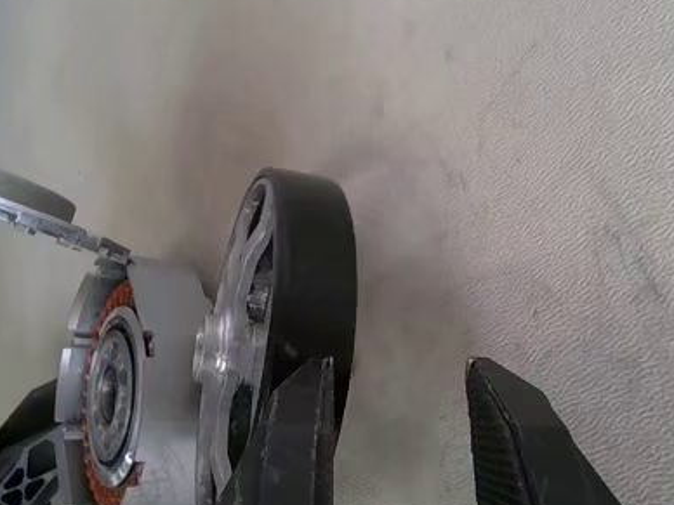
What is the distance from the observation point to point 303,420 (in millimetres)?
81

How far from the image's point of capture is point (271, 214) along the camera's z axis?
0.127 m

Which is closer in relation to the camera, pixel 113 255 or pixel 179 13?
pixel 113 255

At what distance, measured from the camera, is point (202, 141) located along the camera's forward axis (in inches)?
10.08

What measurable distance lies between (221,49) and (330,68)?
0.076 metres

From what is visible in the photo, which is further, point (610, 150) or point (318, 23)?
point (318, 23)

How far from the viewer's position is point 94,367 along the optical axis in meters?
0.245

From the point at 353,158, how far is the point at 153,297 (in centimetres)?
7.4

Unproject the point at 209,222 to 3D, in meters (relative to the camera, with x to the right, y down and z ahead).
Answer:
(-0.045, -0.010, 0.244)

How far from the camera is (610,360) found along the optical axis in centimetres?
11.4

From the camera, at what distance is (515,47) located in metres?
0.142

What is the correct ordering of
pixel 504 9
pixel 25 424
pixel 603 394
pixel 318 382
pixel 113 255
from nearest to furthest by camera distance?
pixel 318 382 < pixel 603 394 < pixel 504 9 < pixel 113 255 < pixel 25 424

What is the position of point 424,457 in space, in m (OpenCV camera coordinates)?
(0.019, 0.043, 0.144)

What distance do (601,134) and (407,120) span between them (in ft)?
0.173

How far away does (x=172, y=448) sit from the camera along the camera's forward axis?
192 mm

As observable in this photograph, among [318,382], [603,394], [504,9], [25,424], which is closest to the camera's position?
[318,382]

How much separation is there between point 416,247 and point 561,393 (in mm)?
49

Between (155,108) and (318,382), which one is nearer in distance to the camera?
(318,382)

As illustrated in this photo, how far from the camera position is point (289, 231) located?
11.9cm

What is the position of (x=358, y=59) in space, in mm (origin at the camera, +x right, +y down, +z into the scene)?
(6, -51, 185)

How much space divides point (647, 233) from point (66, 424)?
219mm

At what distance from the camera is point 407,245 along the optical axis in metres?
0.158

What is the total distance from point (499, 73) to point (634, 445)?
7.8 centimetres
